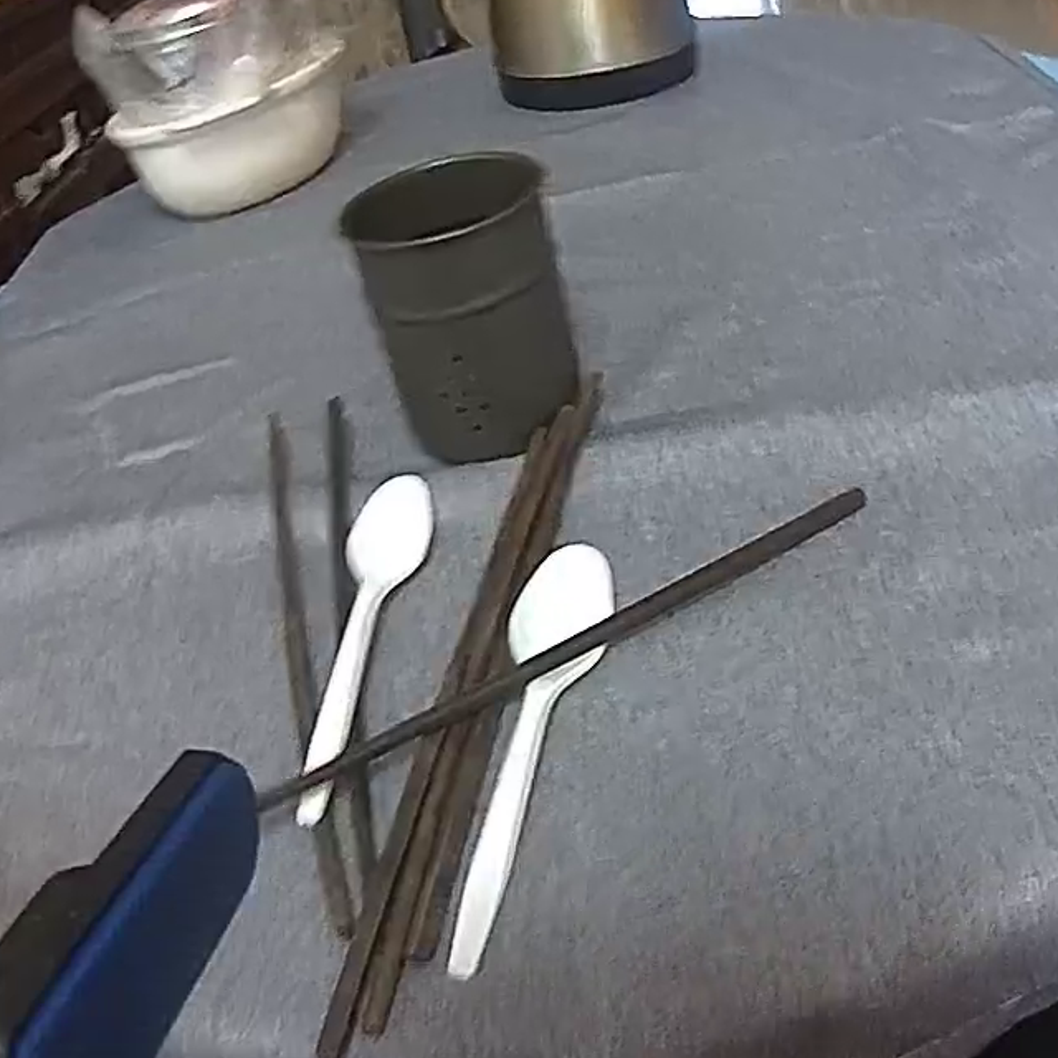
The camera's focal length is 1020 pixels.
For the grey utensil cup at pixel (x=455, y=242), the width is 69 mm.
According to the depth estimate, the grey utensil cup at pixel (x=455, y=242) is 329 mm from the camera.
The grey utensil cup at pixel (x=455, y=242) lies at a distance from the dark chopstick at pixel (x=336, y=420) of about 127 mm.
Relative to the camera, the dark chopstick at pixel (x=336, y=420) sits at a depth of 419 mm.
